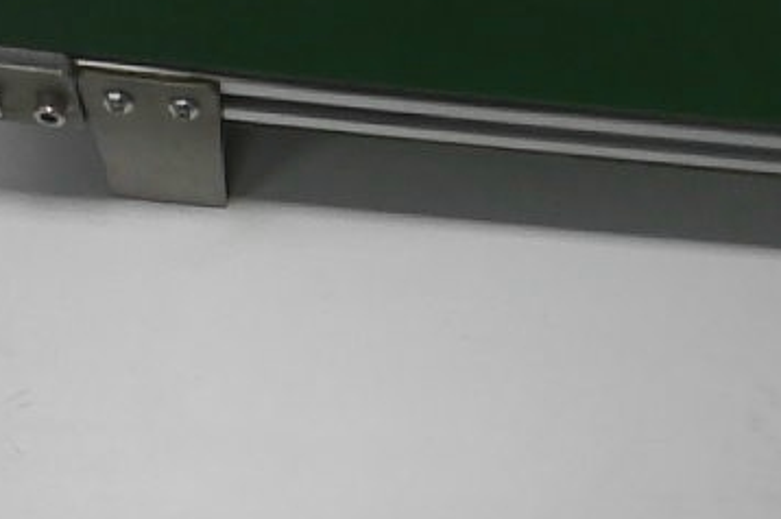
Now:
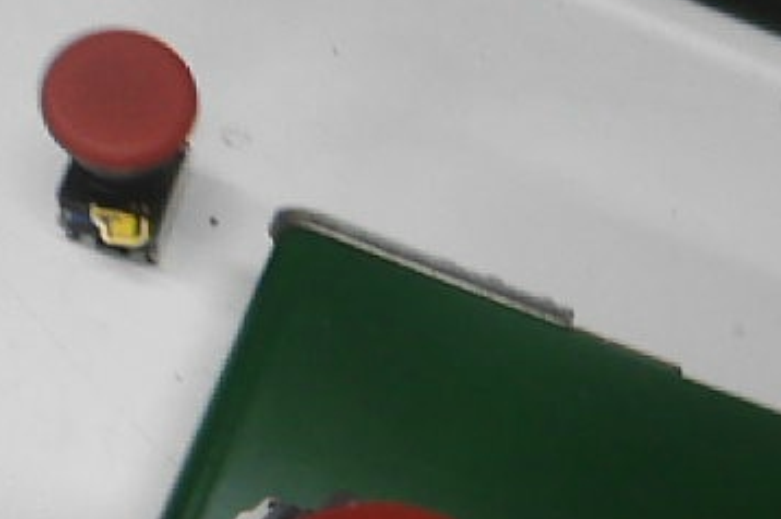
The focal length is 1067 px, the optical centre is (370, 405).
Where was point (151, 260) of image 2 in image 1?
out of view
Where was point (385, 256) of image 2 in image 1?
out of view
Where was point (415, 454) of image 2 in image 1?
out of view
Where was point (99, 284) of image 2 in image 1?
out of view
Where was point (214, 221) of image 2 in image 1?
out of view
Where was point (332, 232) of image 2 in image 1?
out of view
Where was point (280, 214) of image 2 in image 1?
out of view
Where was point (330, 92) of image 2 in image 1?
out of view
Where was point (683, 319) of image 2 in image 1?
out of view
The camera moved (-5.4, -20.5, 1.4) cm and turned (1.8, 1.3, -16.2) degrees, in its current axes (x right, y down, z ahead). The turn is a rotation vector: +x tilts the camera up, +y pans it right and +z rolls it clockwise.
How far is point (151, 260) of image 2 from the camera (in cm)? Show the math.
Same point in image 1: out of view, so can't triangulate
Depth: about 32.7 cm
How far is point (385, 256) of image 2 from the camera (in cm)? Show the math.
Same point in image 1: out of view, so can't triangulate
Depth: about 27.3 cm
